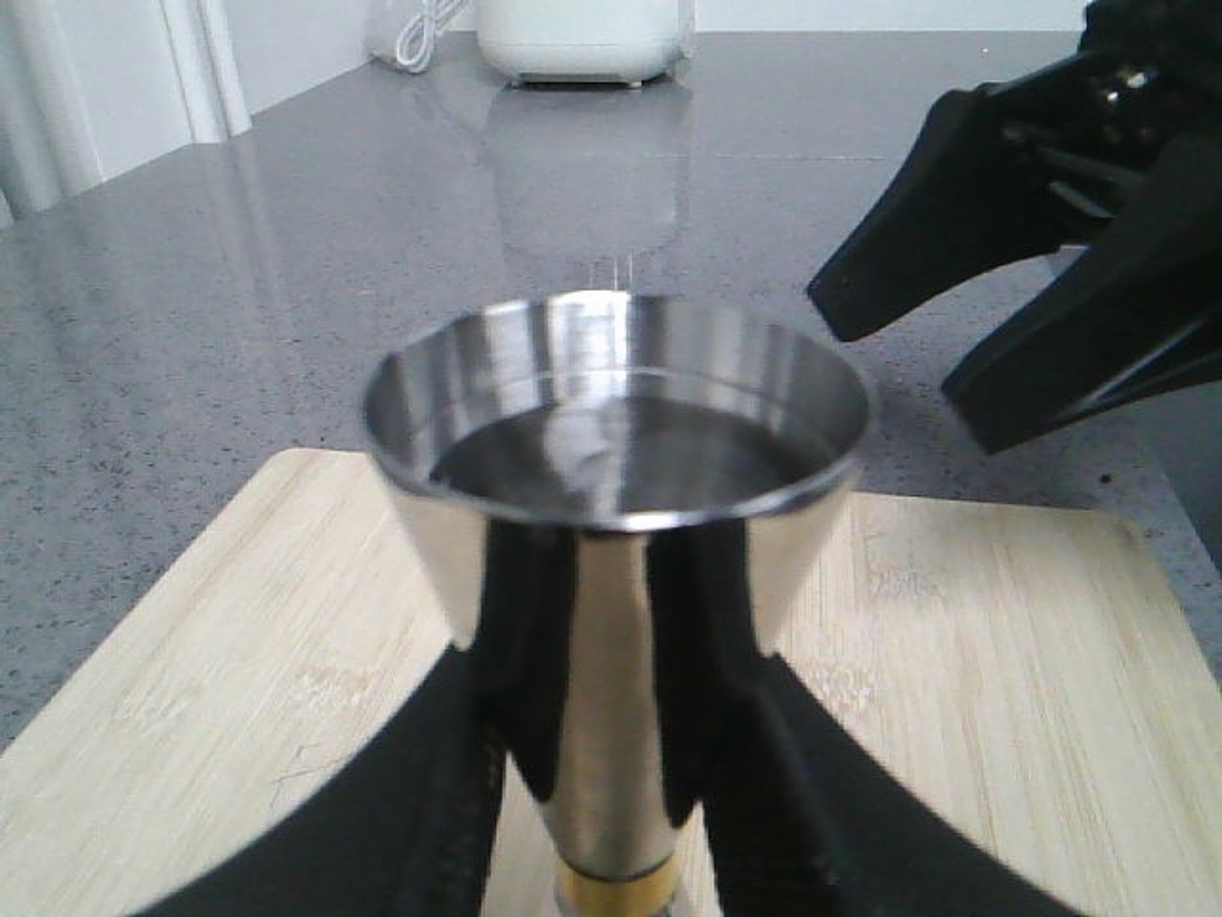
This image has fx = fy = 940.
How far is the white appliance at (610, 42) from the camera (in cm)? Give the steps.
Real span: about 20.7 cm
Edge pixels: (480, 42), (690, 42)
Apparent span = 690 - 480 = 210 px
Distance = focal length * real span / apparent span = 940 * 20.7 / 210 = 92.7 cm
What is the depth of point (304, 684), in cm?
23.3
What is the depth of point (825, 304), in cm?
26.8
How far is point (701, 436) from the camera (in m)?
0.104
